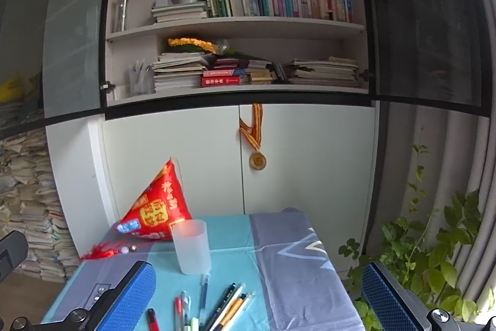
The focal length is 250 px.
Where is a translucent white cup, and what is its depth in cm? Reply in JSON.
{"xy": [187, 253], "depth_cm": 44.5}
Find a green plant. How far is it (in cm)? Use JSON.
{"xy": [420, 264], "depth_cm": 55.1}
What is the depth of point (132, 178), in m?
0.840
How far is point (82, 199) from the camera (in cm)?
77.8
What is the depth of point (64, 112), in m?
0.523
